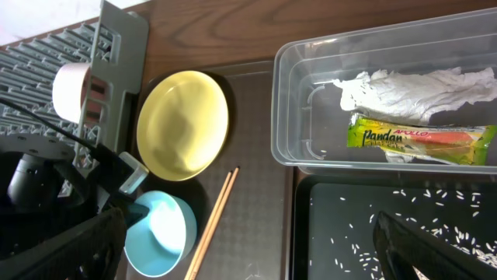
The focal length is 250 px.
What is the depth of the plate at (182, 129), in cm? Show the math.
Physical size ≈ 18.6 cm
Edges: (157, 176), (207, 75)
Size in pixels = √((207 - 157)² + (176 - 75)²) = 113 px
Distance = focal length · physical size / size in pixels = 250 · 18.6 / 113 = 41.2 cm
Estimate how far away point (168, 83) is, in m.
0.449
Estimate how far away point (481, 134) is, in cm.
25.3
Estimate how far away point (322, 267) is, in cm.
30.8
